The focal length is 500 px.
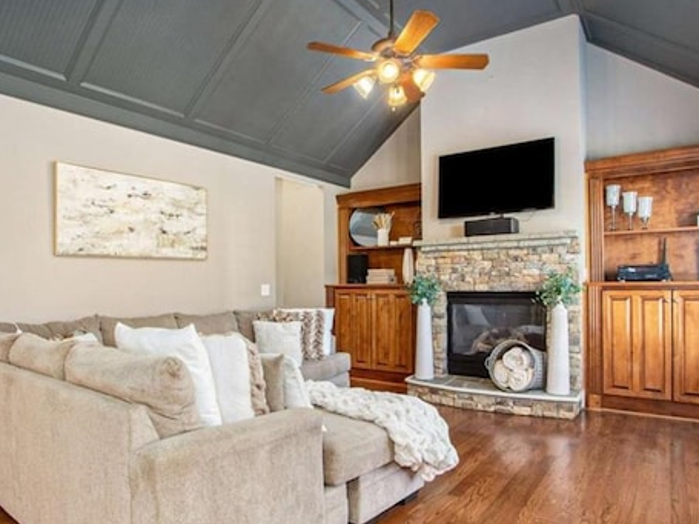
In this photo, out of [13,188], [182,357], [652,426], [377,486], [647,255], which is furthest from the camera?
[647,255]

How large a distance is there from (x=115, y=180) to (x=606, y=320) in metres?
4.58

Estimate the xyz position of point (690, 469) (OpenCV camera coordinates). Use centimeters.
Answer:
(217, 133, 325)

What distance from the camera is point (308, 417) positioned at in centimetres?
202

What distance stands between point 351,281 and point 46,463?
16.0ft

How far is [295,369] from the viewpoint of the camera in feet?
7.51

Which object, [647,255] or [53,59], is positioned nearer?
[53,59]

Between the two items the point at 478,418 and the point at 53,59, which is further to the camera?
the point at 478,418

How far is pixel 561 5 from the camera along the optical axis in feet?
16.0

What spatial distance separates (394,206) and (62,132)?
412 cm

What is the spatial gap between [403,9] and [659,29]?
7.10 feet

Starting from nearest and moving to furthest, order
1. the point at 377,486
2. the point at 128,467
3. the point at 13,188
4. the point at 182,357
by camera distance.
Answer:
the point at 128,467, the point at 182,357, the point at 377,486, the point at 13,188

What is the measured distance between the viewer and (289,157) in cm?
604

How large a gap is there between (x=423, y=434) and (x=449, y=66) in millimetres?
2324

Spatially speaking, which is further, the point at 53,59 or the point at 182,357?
the point at 53,59

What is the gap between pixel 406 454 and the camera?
2.48 metres

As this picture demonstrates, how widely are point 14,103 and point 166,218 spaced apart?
147 centimetres

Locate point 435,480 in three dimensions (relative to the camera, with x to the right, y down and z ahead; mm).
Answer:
(522, 1340, 3021)

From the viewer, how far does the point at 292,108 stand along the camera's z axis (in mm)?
5468

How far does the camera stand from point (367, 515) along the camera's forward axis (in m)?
2.36

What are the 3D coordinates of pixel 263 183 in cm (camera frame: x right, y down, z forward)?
(-100, -89, 575)

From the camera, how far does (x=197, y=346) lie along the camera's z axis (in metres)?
2.03

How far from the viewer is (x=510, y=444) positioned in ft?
12.3
